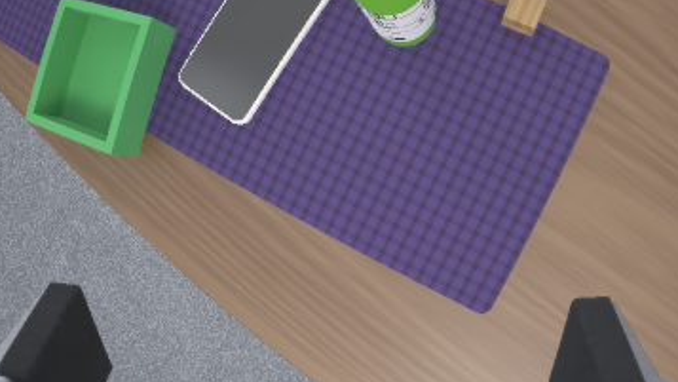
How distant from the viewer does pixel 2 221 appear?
158.2cm

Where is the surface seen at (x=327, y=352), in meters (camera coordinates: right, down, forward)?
(-0.010, 0.122, 0.429)

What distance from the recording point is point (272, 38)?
42.2 centimetres

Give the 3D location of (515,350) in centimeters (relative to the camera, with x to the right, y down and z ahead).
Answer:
(12.6, 11.7, 39.7)

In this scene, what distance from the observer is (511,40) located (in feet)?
1.28

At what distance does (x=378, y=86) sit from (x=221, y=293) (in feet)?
0.66

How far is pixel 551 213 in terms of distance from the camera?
1.277 ft

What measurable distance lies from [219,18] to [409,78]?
0.512 ft

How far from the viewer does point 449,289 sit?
1.330ft

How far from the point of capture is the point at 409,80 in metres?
0.41

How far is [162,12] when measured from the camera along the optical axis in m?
0.45

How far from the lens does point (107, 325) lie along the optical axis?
1498 millimetres
